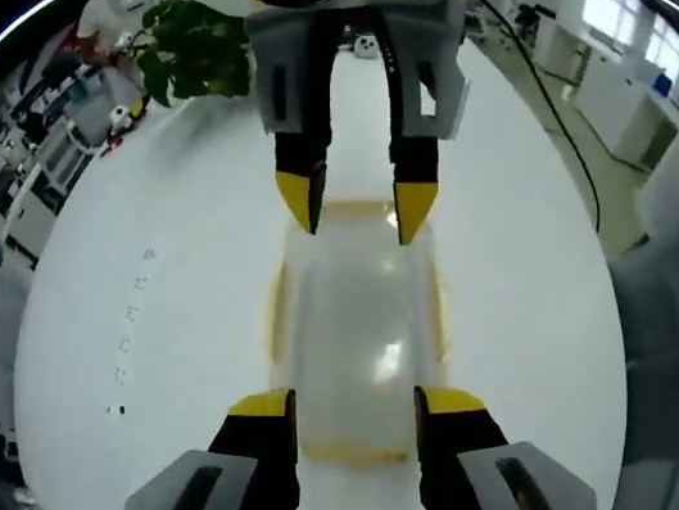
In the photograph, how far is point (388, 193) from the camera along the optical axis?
0.304m

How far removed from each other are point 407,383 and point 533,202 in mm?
266

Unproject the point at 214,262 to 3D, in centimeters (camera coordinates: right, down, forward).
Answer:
(-14.2, 0.8, 28.7)

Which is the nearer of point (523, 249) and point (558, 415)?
point (558, 415)

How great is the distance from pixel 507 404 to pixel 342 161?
33.1 cm

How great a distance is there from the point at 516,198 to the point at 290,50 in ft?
1.000

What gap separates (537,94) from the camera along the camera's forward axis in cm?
183.3

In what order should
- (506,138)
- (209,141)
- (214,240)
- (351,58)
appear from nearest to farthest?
(214,240)
(506,138)
(209,141)
(351,58)

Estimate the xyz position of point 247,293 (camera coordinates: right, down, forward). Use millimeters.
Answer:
(-94, 38, 264)

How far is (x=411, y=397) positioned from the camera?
199 mm

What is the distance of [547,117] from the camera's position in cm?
163.3

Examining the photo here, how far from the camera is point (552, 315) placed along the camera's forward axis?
209 millimetres

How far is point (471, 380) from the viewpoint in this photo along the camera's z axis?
19.7 cm

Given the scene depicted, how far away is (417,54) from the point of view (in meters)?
0.084

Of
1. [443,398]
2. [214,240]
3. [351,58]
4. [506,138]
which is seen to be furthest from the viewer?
[351,58]

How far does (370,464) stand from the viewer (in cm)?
17.4

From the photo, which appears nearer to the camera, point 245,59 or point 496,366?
point 496,366

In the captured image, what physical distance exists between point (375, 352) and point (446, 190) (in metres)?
0.199

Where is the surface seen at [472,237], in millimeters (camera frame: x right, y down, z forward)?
(140, -20, 264)

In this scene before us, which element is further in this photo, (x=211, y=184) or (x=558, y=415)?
(x=211, y=184)

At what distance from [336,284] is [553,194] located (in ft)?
1.023

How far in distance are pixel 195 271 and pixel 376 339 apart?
0.215 m

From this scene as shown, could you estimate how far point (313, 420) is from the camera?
0.199m
